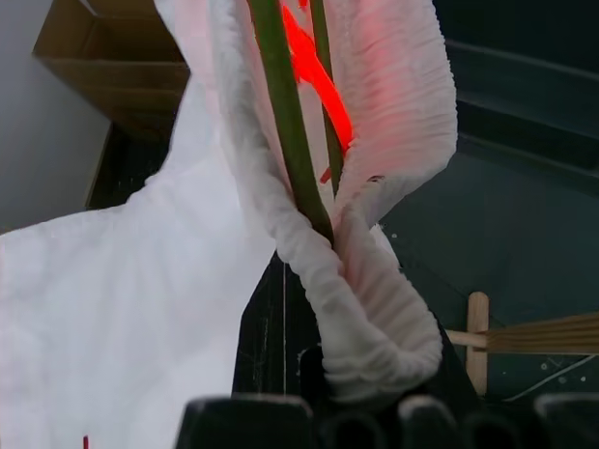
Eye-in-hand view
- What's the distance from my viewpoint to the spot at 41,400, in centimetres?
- roughly 23.7 centimetres
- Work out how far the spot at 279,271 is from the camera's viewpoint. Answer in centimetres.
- roughly 7.0 centimetres
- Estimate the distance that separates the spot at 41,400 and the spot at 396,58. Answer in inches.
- roughly 11.0 inches
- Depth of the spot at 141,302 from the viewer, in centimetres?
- roughly 23.8 centimetres
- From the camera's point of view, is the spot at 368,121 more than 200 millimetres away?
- no
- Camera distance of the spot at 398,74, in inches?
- roughly 4.6 inches
